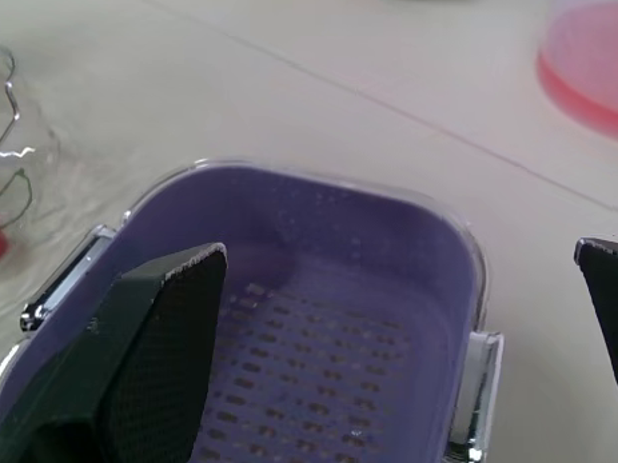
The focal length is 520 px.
is the colander at (291, 336) further away than 39 centimetres from cam
Yes or no? no
Distance from camera: which is greater, the spot at (128, 351) or the spot at (48, 246)? the spot at (48, 246)
Find the depth of the spot at (110, 339). Say it as you would aloud. seven centimetres
Find the depth of the spot at (100, 152). Say it as you would aloud. thirty-six centimetres
What is the distance between the camera and the spot at (531, 83)? Say it as you would aloud. thirty-seven centimetres
What's the depth of the spot at (369, 423) in this frame? Say it as you would aloud. twenty-one centimetres
